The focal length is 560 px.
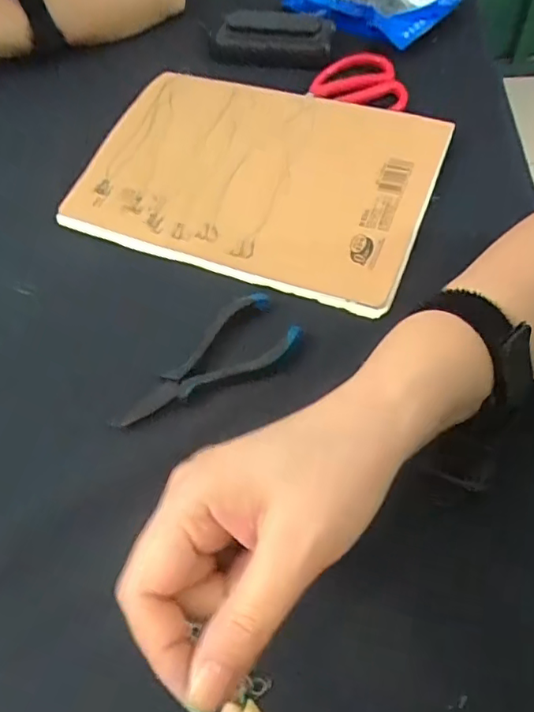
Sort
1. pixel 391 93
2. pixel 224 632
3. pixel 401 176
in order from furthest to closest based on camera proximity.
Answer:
pixel 391 93 → pixel 401 176 → pixel 224 632

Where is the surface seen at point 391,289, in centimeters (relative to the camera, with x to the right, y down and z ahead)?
(8.3, -4.4, 37.2)

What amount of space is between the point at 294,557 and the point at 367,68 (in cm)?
44.0

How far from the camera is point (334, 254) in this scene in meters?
0.388

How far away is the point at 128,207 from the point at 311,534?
322mm

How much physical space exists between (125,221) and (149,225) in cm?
1.9

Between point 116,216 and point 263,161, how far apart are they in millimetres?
120

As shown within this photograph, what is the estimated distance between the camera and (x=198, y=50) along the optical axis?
58.7 centimetres

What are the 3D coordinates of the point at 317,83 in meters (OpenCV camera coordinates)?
(0.045, -0.242, 0.496)

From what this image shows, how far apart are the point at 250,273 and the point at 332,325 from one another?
71 mm

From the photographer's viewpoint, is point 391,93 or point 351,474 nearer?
point 351,474

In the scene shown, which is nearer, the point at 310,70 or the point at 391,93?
the point at 391,93

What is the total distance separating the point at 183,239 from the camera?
414mm

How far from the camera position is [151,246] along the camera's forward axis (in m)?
0.413

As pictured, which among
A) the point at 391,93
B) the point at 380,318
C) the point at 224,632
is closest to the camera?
the point at 224,632

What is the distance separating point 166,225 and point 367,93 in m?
0.205

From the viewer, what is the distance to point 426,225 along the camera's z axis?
0.398 m

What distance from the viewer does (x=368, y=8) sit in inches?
20.24

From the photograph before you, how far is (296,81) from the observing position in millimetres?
534

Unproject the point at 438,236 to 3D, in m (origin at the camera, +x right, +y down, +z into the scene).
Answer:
(0.123, -0.086, 0.399)

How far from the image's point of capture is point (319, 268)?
1.260 ft

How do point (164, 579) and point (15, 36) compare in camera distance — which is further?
point (15, 36)

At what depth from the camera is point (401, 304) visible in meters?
0.369
